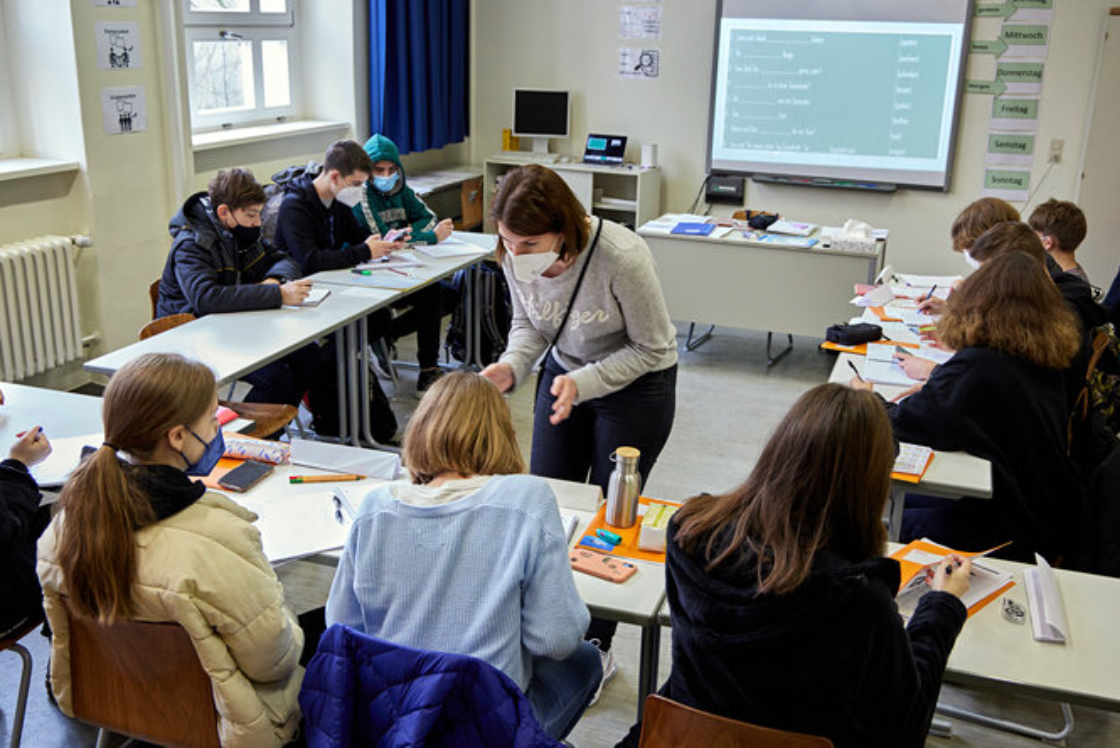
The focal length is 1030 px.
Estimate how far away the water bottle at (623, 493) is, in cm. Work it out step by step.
Opposite edges: (630, 447), (618, 528)
Real size across the line of sight: about 17.8 cm
Size in the image = sqrt((630 - 618)^2 + (528 - 447)^2) = 82 px
Distance from the camera = focal length * real size / size in the image = 1030 * 17.8 / 82 = 223.6 cm
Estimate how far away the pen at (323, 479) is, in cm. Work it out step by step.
Opposite edges: (288, 479), (366, 477)
Real size across the line of sight: about 18.8 cm
Size in the image = sqrt((366 - 288)^2 + (479 - 477)^2) = 78 px
Distance from the camera = focal length * real size / size in the image = 1030 * 18.8 / 78 = 248.3 cm
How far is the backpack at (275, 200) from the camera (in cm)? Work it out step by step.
Opposite edges: (316, 161), (264, 237)
Real size across the line of sight: about 41.1 cm
Size in the image = sqrt((316 - 264)^2 + (237 - 161)^2) = 92 px
Distance from the camera = focal length * real size / size in the image = 1030 * 41.1 / 92 = 460.1 cm
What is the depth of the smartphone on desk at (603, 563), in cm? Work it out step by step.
Opposite edges: (569, 553), (634, 575)
Real size across the line of sight: about 14.0 cm
Size in the image = sqrt((634 - 569)^2 + (575 - 553)^2) = 69 px
Distance from the camera = focal length * real size / size in the image = 1030 * 14.0 / 69 = 209.0 cm
